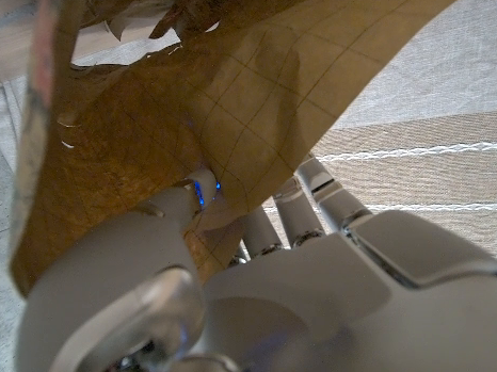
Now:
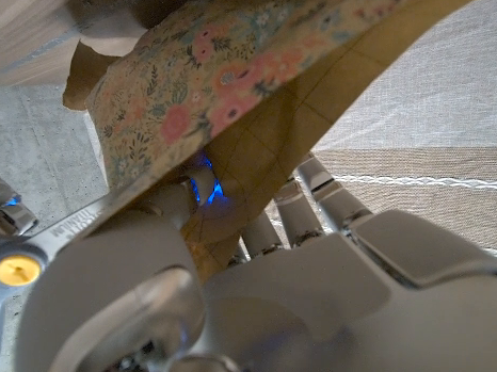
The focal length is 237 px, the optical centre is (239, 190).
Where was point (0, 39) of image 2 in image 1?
out of view
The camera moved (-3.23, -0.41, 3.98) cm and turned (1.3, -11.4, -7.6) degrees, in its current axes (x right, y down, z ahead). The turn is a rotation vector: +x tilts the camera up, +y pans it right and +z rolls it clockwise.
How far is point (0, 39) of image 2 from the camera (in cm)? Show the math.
Match in image 1: out of view, so can't triangulate
Depth by eye ≈ 32.4 cm
